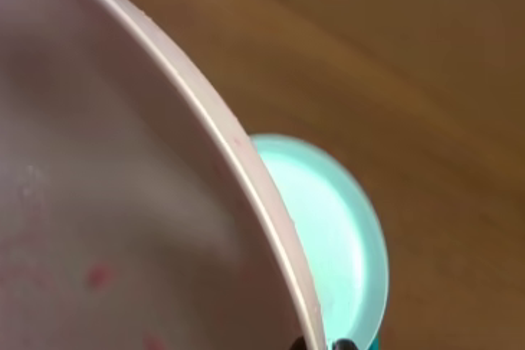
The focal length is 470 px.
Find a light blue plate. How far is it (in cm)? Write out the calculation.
Position in the image: (328, 203)
Edge pixels: (301, 142), (373, 337)
Size in the image = √((373 − 301)² + (337 − 142)²) = 208 px
Actual size ≈ 17.0 cm
Depth = focal length × actual size ÷ size in the image = 470 × 17.0 ÷ 208 = 38.4 cm
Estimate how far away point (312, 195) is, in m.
0.401
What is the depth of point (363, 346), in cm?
36.1
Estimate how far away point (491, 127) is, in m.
0.751
